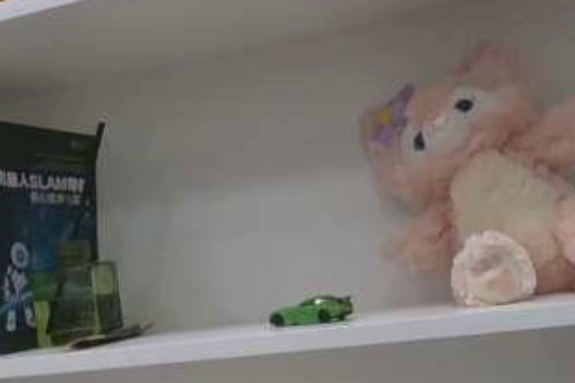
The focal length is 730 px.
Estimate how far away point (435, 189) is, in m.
0.748
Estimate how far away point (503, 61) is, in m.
0.745
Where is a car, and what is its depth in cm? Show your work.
Location: (309, 309)
Endpoints: (270, 315), (352, 306)
Apparent size = sqrt((352 - 270)**2 + (315 - 306)**2) = 82 px
Physical size ~ 7.9 cm
Distance = focal length * physical size / apparent size = 730 * 7.9 / 82 = 70.3 cm
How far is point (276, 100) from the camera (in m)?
0.871
